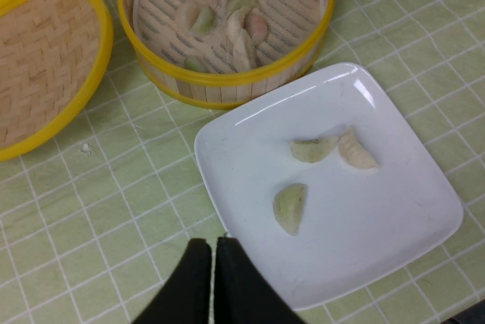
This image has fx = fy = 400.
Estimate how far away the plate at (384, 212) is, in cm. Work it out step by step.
Physical size ≈ 23.7 cm
Edge pixels: (276, 89), (376, 279)
Size in pixels = √((376 - 276)² + (279 - 89)²) = 215 px
Distance = focal length × physical size / size in pixels = 400 × 23.7 / 215 = 44.1 cm
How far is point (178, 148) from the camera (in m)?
0.491
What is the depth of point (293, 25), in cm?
50.5
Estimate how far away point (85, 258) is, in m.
0.459
